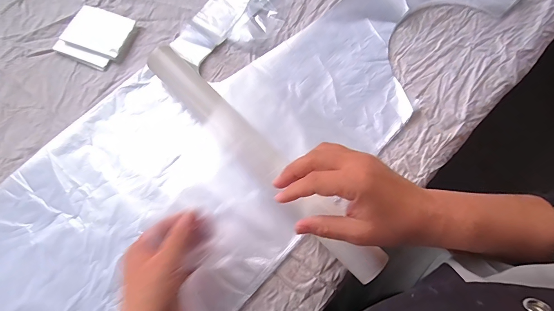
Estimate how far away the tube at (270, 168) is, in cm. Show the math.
Edge pixels: (150, 54), (380, 273)
True size: about 36.2 cm
Size in pixels = sqrt((380 - 150)^2 + (273 - 54)^2) = 318 px
Focal length: about 320 px
Distance from the camera = focal length * true size / size in pixels = 320 * 36.2 / 318 = 36.4 cm
